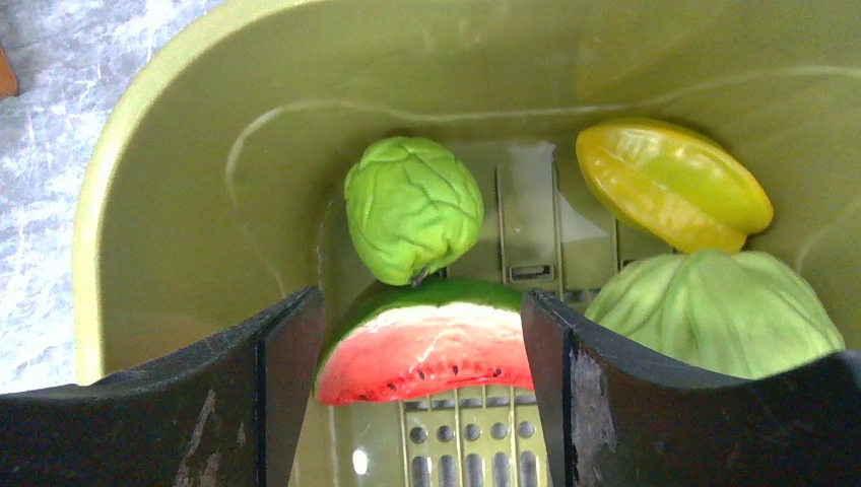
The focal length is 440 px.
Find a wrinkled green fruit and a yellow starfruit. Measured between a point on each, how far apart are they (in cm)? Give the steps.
Wrinkled green fruit: pixel (411, 208), depth ≈ 18.7 cm
Yellow starfruit: pixel (670, 183), depth ≈ 20.2 cm
Difference across the image ≈ 11.9 cm
Depth difference = 20.2 - 18.7 = 1.5 cm
Straight-line distance = √(difference across the image² + depth difference²) = √(11.9² + 1.5²) = 12.0 cm
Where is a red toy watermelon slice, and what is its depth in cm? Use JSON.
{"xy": [426, 355], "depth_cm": 22.3}
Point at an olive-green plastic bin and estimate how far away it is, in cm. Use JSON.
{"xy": [174, 204], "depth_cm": 13.3}
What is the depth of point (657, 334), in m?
0.17
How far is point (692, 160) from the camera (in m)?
0.20
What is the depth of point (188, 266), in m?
0.14
